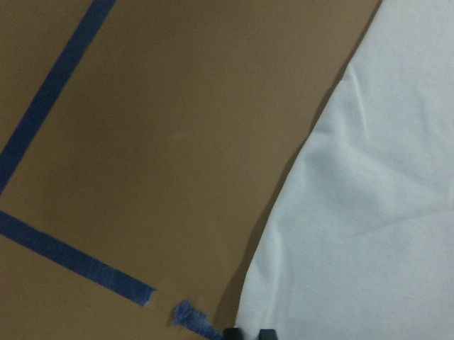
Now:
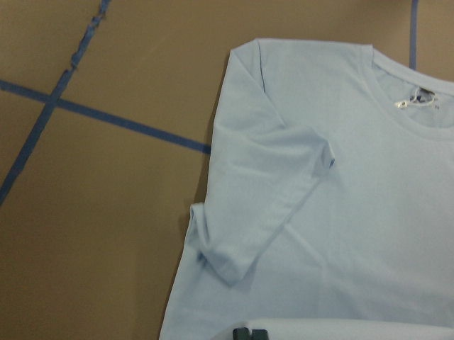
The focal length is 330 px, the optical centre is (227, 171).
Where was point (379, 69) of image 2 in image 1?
out of view
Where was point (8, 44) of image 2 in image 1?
out of view
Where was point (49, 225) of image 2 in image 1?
out of view
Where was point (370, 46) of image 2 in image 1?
out of view
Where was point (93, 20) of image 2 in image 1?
out of view
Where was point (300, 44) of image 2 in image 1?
out of view
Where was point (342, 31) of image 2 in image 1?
out of view
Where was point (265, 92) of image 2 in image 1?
out of view
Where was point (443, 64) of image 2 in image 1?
out of view
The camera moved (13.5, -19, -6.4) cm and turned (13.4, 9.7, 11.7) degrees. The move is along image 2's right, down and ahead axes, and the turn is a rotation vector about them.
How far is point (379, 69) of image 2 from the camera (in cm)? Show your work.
In image 1: out of view, so can't triangulate
Depth ≈ 42.4 cm
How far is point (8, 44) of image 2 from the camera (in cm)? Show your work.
In image 1: out of view, so can't triangulate
Depth ≈ 33.8 cm
